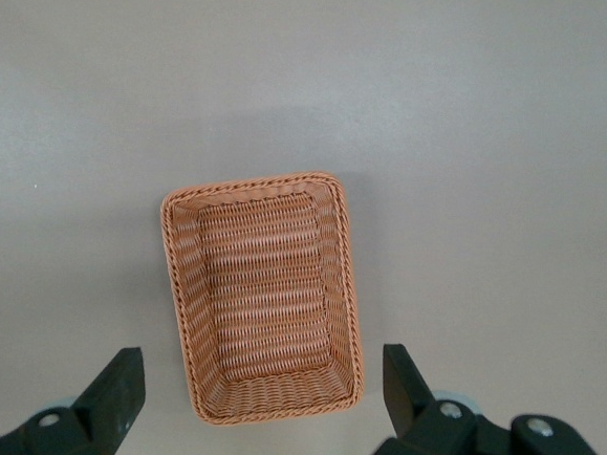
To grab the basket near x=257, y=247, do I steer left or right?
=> Left.
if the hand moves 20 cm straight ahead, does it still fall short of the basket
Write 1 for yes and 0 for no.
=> 1
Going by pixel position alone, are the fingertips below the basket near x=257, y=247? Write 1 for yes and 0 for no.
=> 1.
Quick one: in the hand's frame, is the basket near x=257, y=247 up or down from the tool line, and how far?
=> Down by 5.2 cm.
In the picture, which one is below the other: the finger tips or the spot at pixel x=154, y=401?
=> The spot at pixel x=154, y=401.
